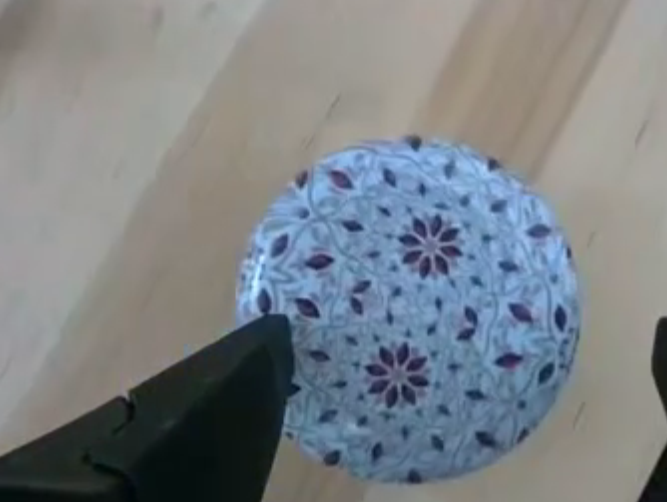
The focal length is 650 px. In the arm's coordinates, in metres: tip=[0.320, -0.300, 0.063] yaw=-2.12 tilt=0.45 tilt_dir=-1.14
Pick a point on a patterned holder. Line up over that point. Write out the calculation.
Patterned holder: pixel (412, 309)
Spot straight below the gripper: (464, 339)
Offset right in the image ~ -0.010 m
Offset up in the image ~ 0.005 m
Image right, in the arm's axes = (cos(yaw), sin(yaw)) = (cos(-2.12), sin(-2.12)) = (-0.522, -0.853)
Image up, in the arm's axes = (-sin(yaw), cos(yaw)) = (0.853, -0.522)
Move = offset right * image right + offset up * image up = -0.010 * (-0.522, -0.853) + 0.005 * (0.853, -0.522) = (0.009, 0.006) m
Goal = tip + move = (0.320, -0.300) + (0.009, 0.006) = (0.329, -0.294) m
Length of the move = sqrt(0.009**2 + 0.006**2) = 0.011 m
Already lined up (within 0.02 m)? 0.011 < 0.02, so yes
